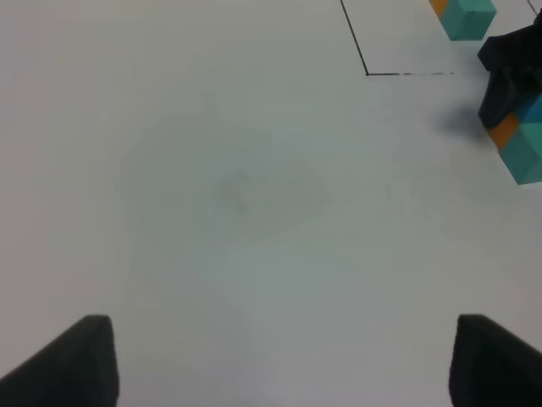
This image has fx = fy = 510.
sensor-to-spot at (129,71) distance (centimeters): 48.9
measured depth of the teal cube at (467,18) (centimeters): 54.9
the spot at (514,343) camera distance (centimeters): 10.4
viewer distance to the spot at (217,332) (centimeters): 35.8
